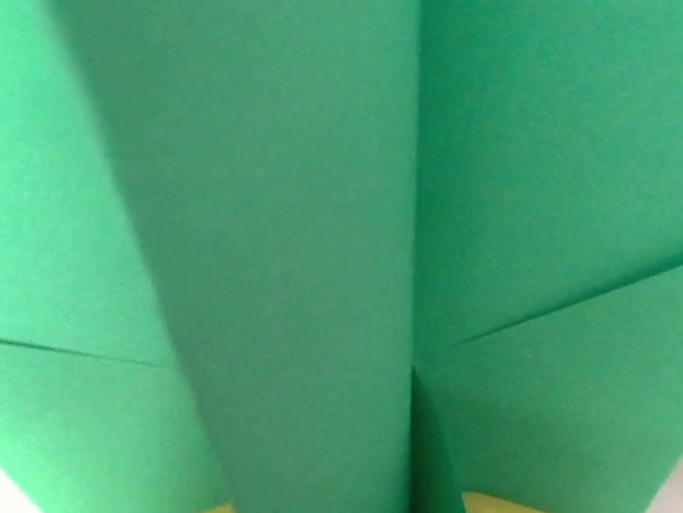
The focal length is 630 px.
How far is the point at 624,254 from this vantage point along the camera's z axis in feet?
0.25

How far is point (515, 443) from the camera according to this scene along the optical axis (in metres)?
0.08

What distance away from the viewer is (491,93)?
2.82 inches

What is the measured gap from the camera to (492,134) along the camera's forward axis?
73 mm

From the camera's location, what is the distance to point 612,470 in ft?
0.27

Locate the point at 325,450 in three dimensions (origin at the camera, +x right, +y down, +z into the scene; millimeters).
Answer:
(-1, 18, 58)

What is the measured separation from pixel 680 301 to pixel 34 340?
8.1cm

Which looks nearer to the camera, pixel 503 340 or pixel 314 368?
pixel 314 368

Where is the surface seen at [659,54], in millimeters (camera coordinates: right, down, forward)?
(36, -23, 70)

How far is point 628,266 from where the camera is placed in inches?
2.99

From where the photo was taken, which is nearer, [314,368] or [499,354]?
[314,368]

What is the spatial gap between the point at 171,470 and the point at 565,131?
6.7 centimetres

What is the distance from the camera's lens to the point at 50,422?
0.273ft

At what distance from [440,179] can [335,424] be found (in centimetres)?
3.2

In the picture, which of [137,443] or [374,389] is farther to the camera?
[137,443]

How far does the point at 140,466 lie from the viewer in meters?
0.09

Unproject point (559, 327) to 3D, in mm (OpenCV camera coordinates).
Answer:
(28, 9, 78)

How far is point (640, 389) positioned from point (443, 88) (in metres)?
0.05

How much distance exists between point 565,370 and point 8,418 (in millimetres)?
74

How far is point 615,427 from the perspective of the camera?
8.1cm
